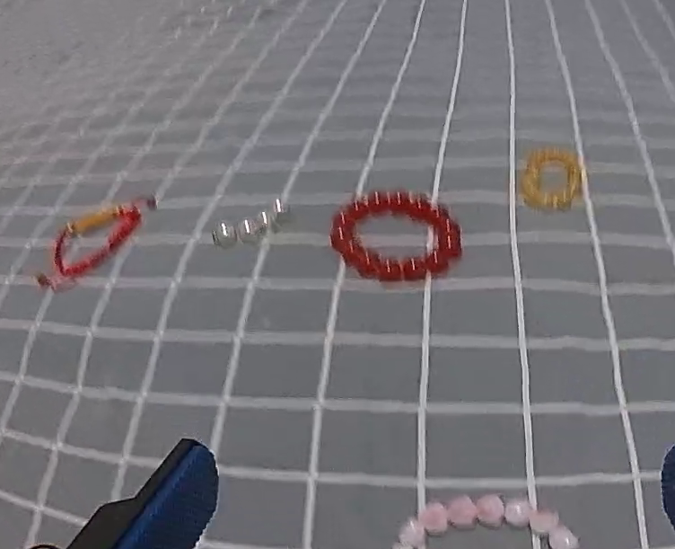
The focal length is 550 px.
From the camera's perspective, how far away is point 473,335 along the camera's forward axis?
277 mm

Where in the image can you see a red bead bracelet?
(396, 235)

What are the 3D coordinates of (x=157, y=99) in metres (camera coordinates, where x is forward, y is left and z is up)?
(0.512, 0.184, 0.171)

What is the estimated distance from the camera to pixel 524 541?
206 mm

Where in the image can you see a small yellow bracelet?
(553, 177)

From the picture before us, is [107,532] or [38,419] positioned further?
[38,419]

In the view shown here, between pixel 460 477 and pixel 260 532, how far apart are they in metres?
0.09

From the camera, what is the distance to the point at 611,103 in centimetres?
40.7

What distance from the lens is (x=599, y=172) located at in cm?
34.6

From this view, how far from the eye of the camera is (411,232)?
1.096ft

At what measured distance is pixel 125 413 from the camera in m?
0.28

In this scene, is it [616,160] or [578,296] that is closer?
[578,296]

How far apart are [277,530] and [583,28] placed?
0.57m

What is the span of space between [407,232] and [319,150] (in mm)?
112

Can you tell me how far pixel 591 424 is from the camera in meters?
0.23

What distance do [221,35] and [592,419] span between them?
56.8 cm

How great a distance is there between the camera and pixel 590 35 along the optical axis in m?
0.51

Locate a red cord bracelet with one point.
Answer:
[95, 242]

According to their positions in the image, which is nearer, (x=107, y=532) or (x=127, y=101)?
(x=107, y=532)

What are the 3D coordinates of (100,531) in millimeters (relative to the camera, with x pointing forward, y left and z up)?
(80, 42, -42)
